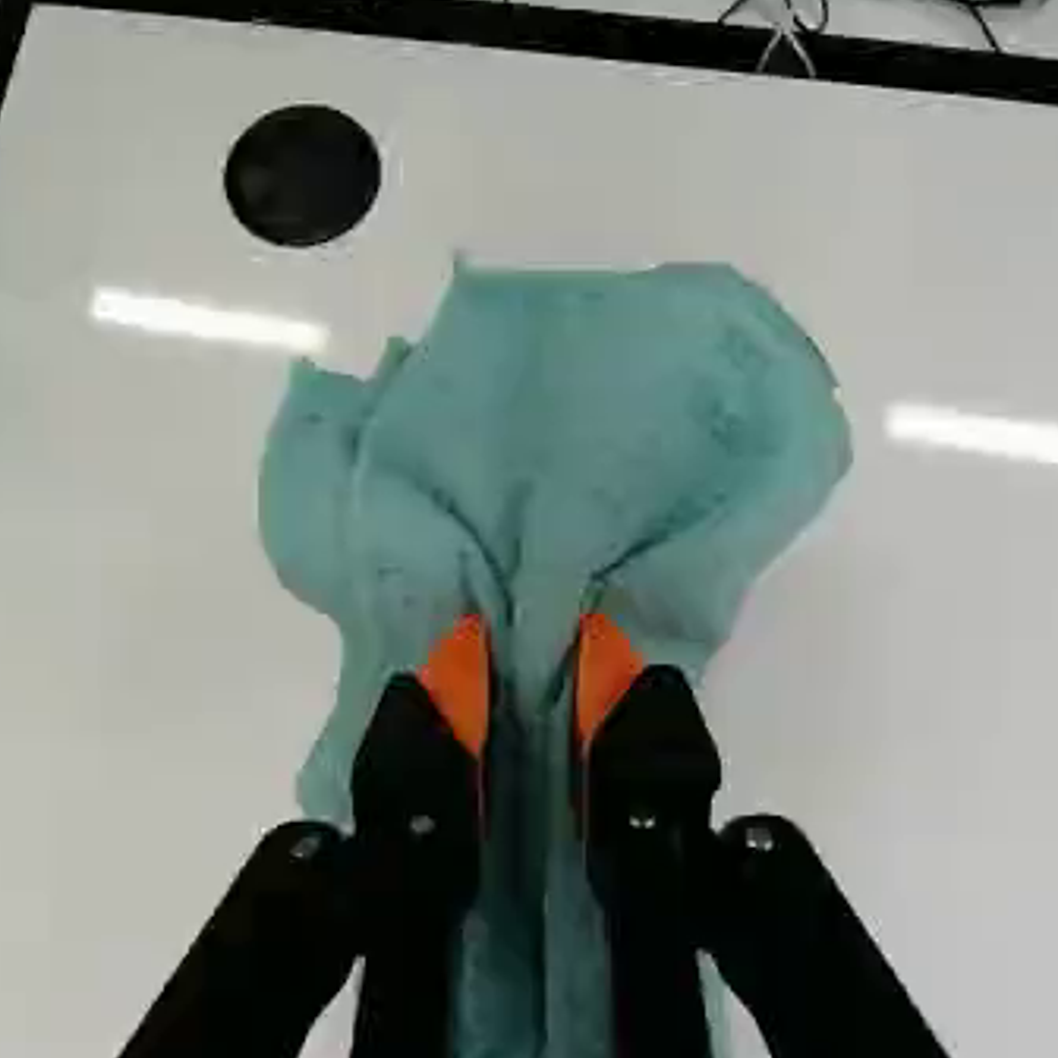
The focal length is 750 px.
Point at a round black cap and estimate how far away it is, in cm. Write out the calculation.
Position in the image: (303, 174)
Edge pixels: (225, 176), (382, 176)
Size in the image = 382 - 225 = 157 px
Actual size ≈ 8.9 cm
Depth = focal length * actual size / size in the image = 750 * 8.9 / 157 = 42.5 cm
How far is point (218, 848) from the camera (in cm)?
35.8
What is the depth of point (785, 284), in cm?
40.9
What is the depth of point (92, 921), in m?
0.35
